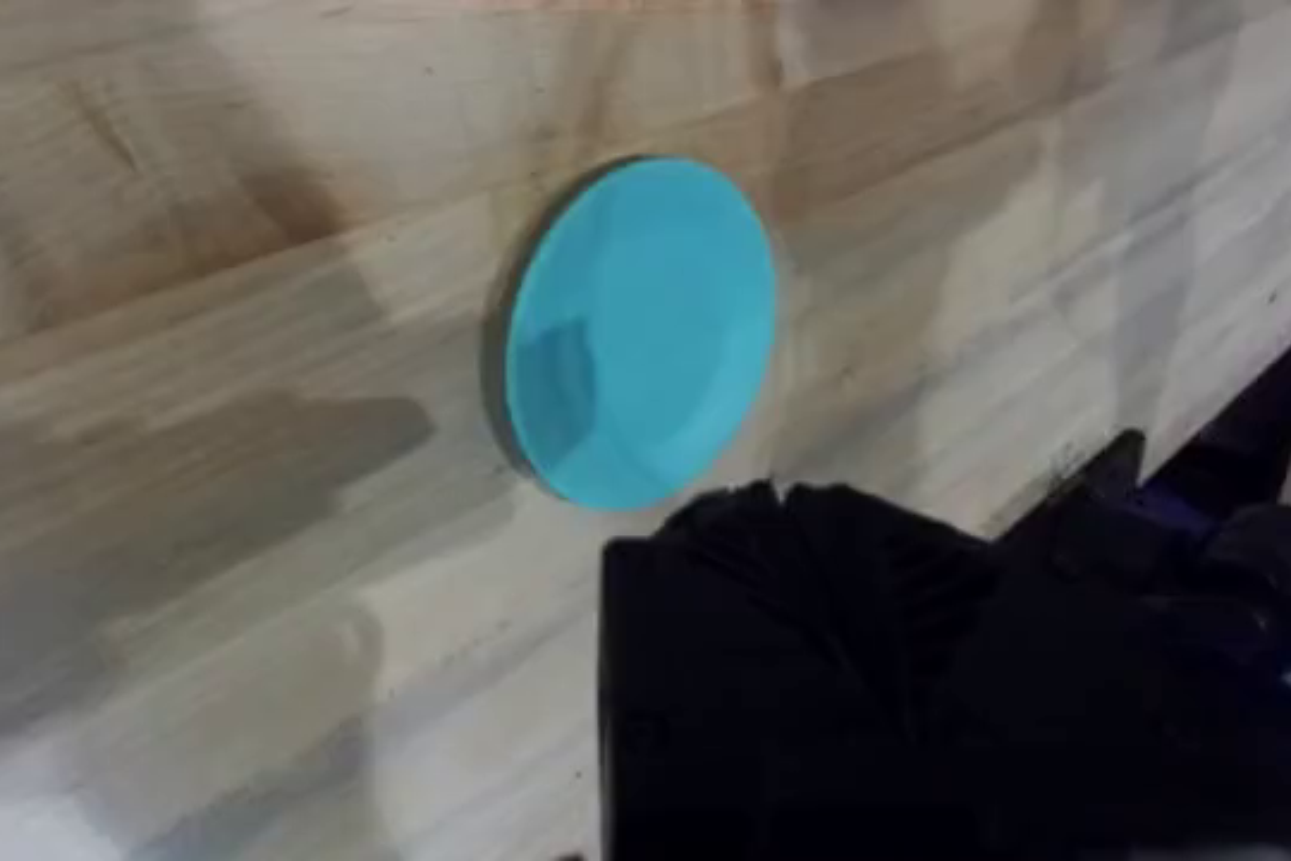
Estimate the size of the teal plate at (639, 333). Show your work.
True size ≈ 11.5 cm
Opposite edges: (541, 485), (725, 178)
Size in pixels = sqrt((725 - 541)^2 + (485 - 178)^2) = 358 px
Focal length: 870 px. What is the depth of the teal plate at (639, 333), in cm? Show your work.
Distance from the camera = focal length * true size / size in pixels = 870 * 11.5 / 358 = 27.9 cm
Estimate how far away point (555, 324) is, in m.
0.261
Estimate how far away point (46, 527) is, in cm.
19.5
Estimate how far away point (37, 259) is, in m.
0.179
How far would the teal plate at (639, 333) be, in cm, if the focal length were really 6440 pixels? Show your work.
Distance from the camera = focal length * true size / size in pixels = 6440 * 11.5 / 358 = 206.9 cm
